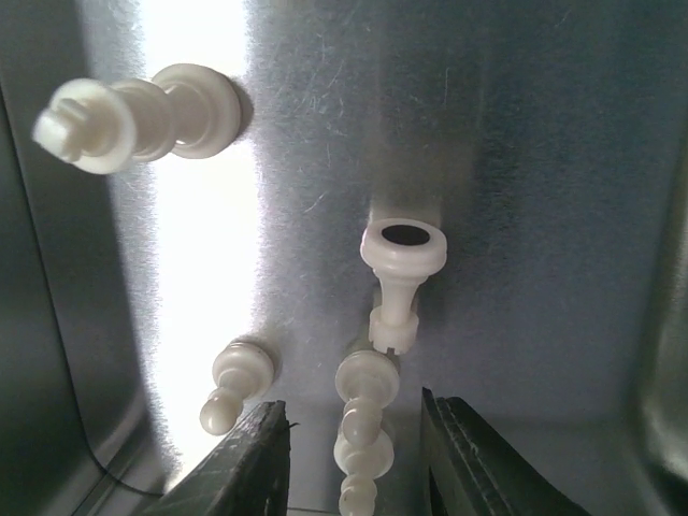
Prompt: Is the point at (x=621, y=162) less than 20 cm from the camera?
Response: Yes

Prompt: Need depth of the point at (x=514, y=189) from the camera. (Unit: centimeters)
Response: Roughly 9.8 cm

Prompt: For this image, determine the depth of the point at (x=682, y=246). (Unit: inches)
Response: Roughly 3.8 in

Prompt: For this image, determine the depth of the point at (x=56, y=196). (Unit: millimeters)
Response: Roughly 112 mm

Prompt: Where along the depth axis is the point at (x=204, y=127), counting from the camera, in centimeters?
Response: Roughly 9.2 cm

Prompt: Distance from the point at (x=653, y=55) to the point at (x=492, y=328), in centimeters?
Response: Roughly 6.5 cm

